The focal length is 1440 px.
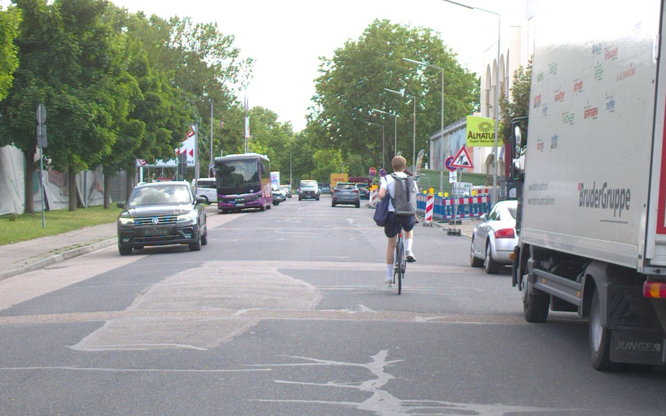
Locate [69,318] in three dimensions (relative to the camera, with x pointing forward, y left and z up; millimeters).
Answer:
(16083, 2953, -1233)

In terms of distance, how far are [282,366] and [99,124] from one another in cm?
4143

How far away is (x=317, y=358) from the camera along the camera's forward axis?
12.2 m

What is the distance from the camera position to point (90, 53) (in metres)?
53.0

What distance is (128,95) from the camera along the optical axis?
5410 cm

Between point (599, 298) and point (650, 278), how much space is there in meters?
1.00

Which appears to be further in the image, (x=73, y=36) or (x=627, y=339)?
(x=73, y=36)

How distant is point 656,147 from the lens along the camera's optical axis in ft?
32.4

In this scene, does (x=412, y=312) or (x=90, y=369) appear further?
(x=412, y=312)

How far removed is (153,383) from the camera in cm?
1072

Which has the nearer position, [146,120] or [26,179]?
[26,179]

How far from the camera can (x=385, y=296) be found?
18.9 metres

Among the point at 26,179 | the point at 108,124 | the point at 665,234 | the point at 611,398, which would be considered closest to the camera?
the point at 665,234

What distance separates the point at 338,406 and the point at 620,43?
3.87 m

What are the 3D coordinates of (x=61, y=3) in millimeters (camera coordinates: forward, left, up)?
(53511, 10097, 7563)

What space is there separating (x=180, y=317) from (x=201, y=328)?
1080mm

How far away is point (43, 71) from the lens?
2066 inches

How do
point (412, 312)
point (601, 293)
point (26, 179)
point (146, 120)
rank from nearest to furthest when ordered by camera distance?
point (601, 293) → point (412, 312) → point (26, 179) → point (146, 120)

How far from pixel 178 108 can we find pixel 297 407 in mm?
63306

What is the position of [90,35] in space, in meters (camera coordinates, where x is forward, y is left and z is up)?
(53.62, 9.05, 6.38)

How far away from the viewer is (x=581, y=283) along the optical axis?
13.0m

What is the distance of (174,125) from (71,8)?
22.3 meters

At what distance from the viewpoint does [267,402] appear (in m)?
9.83
